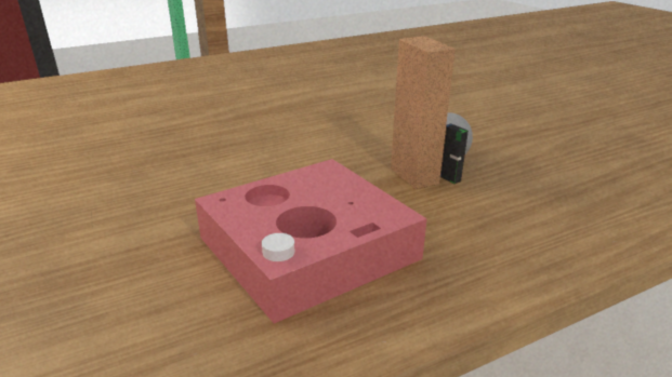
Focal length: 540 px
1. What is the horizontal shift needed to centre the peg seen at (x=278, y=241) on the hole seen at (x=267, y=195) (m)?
0.09 m
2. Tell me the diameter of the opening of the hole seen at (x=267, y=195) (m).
0.04 m
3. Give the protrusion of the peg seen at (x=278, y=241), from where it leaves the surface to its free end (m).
0.01 m
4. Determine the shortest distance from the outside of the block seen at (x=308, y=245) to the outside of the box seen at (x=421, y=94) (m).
0.08 m
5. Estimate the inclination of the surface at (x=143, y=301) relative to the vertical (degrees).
90°
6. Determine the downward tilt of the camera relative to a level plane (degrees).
28°
